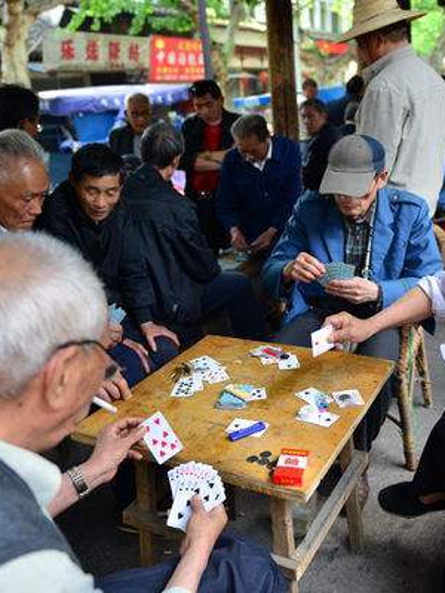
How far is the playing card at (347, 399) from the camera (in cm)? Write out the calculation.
Opposite edges: (333, 399), (362, 397)
True size ≈ 10.2 cm
Size in pixels = √((362 − 333)² + (399 − 397)²) = 29 px
Focal length ≈ 610 px
Depth = focal length × true size / size in pixels = 610 × 10.2 / 29 = 214.6 cm
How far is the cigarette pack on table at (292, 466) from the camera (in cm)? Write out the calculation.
Opposite edges: (289, 448), (289, 487)
True size ≈ 11.1 cm
Size in pixels = 487 − 448 = 39 px
Depth = focal length × true size / size in pixels = 610 × 11.1 / 39 = 173.6 cm
